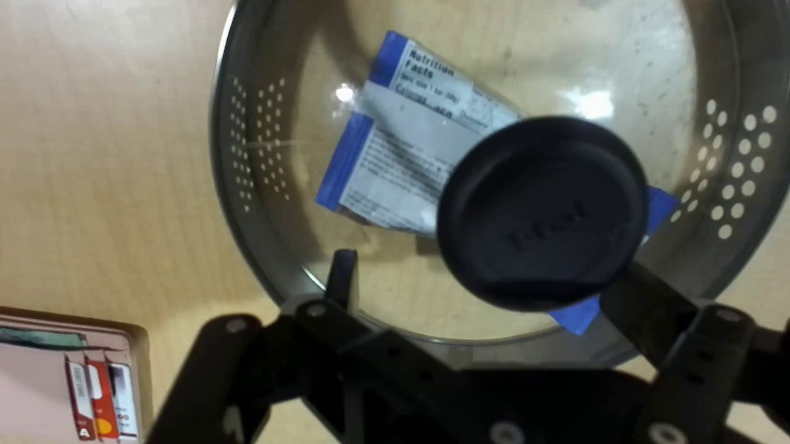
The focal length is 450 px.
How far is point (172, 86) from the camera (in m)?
0.18
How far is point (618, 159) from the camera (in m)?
0.12
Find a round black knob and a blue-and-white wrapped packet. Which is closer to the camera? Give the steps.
Round black knob: pixel (543, 209), depth: about 12.1 cm
Blue-and-white wrapped packet: pixel (408, 142), depth: about 17.2 cm
Depths: 12.1 < 17.2
Closer to the camera: round black knob
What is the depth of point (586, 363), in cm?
21.5
